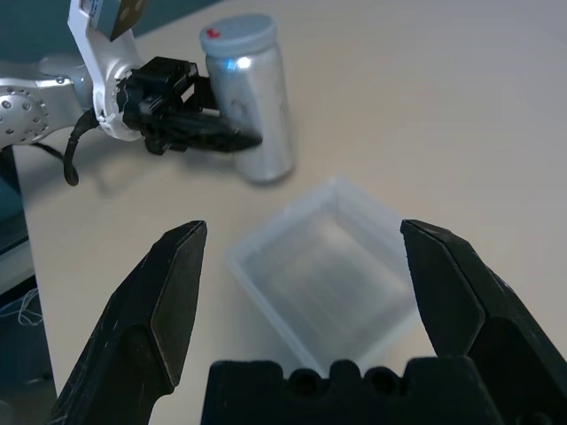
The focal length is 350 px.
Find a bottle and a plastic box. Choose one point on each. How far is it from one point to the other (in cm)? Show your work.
Bottle: pixel (244, 68), depth: about 23.9 cm
Plastic box: pixel (323, 270), depth: about 24.8 cm
Gap across the image: about 15.0 cm
Depth gap = 24.8 - 23.9 = 0.9 cm
Distance = sqrt(gap across the image^2 + depth gap^2) = sqrt(15.0^2 + 0.9^2) = 15.0 cm
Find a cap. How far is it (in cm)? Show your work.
Position in the image: (243, 34)
Edges: (201, 42), (275, 29)
Size in pixels = sqrt((275 - 201)^2 + (42 - 29)^2) = 75 px
Real size: about 5.1 cm
Depth = focal length * real size / size in pixels = 350 * 5.1 / 75 = 23.8 cm
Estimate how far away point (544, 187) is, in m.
0.26
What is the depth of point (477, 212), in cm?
25.8
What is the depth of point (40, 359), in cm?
98.8
